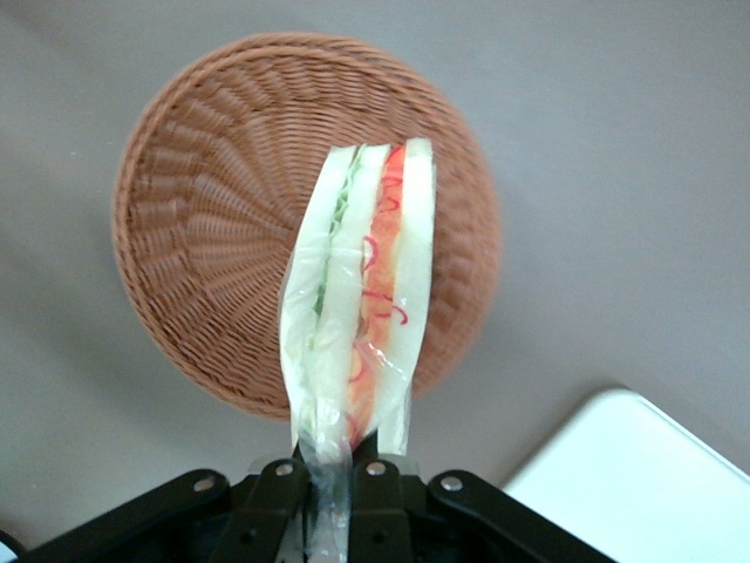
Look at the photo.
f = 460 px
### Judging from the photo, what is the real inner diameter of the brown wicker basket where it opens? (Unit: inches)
10.6

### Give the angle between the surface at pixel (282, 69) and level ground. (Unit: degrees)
58

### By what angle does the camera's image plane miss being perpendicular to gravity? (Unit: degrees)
14

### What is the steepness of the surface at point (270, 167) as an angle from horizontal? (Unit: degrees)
3

